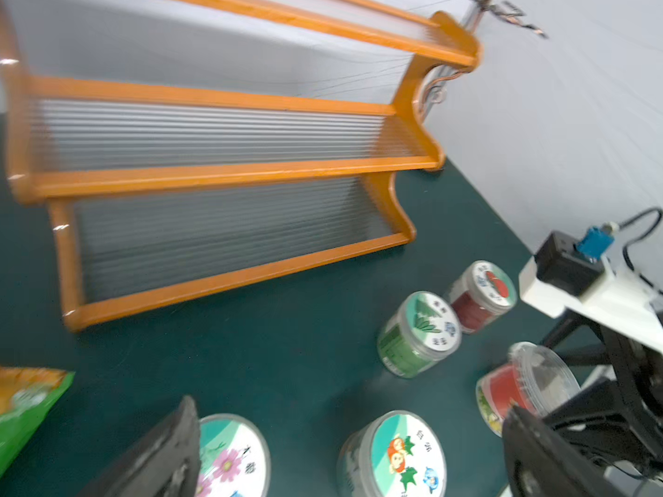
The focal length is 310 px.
Distance of the shelf @ (220, 173) from the lens (cm)?
It's about 32.7 centimeters away.
camera to the tomato-lidded jar @ (482, 295) distance pls
Answer in cm.
45.6 centimeters.
If I drew a straight line from the spot at pixel (659, 414) to the tub @ (526, 387), how long would it be (cm)?
Approximately 8.3 centimeters.
Work out whether the tub @ (526, 387) or the spot at pixel (380, 94) is the more distant one.
The spot at pixel (380, 94) is further.
